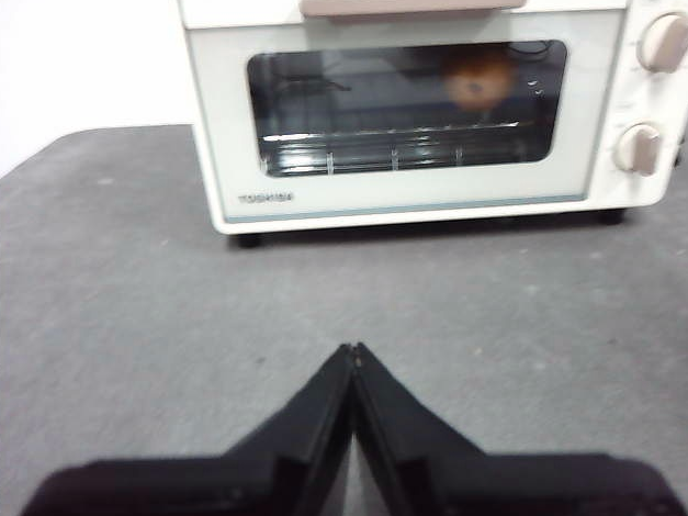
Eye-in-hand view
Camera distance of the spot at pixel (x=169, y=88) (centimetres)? 72.4 centimetres.
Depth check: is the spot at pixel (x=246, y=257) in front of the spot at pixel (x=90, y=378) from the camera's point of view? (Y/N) N
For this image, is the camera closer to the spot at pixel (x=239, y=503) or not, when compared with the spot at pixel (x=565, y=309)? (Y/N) Y
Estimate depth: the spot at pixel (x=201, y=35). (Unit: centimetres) Estimated at 31.6 centimetres.
